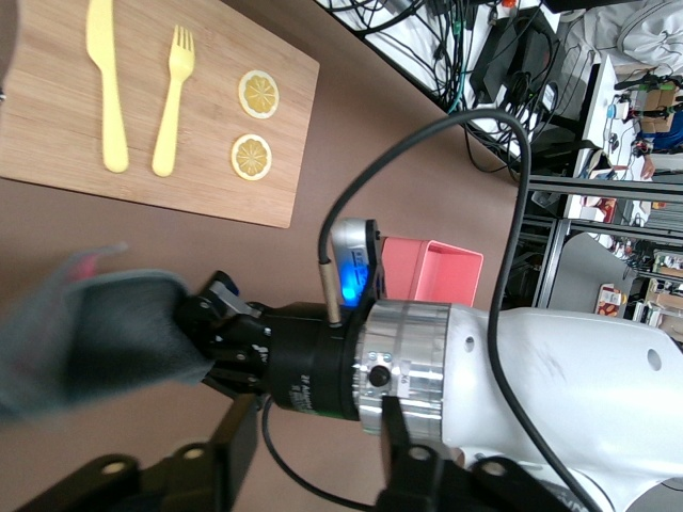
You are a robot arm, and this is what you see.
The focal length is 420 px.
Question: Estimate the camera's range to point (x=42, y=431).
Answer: 0.430 m.

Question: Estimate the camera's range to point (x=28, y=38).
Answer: 0.360 m.

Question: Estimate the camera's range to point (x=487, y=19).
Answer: 0.908 m.

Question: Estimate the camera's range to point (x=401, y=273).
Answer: 0.800 m.

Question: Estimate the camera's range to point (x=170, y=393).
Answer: 0.529 m.

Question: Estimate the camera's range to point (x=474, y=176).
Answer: 1.023 m.

